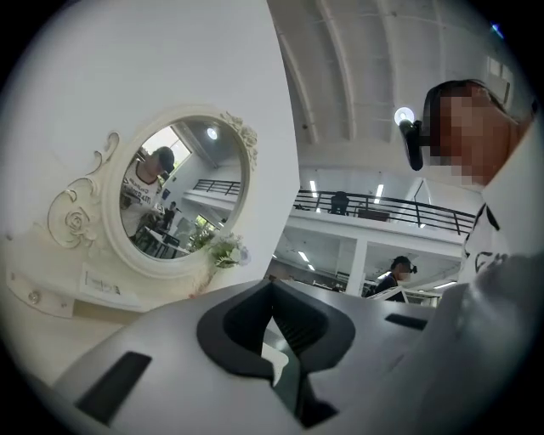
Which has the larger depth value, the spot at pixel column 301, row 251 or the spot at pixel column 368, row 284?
the spot at pixel column 301, row 251
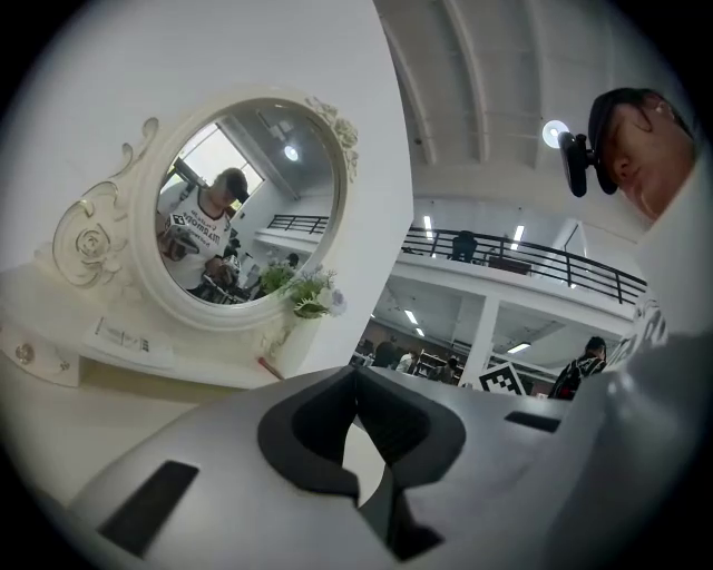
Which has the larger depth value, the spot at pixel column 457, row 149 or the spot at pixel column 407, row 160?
the spot at pixel column 457, row 149
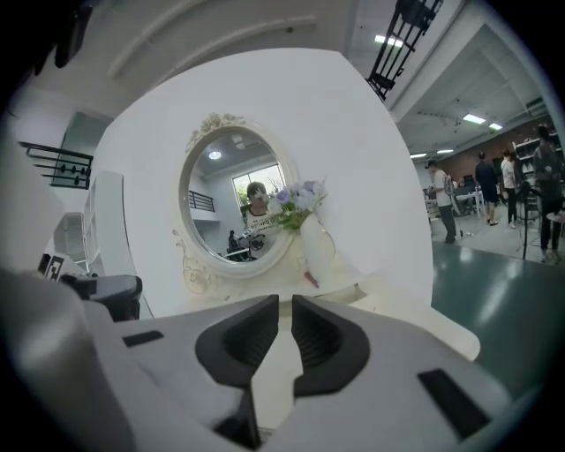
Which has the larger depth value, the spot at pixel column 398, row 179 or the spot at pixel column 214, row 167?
the spot at pixel column 214, row 167
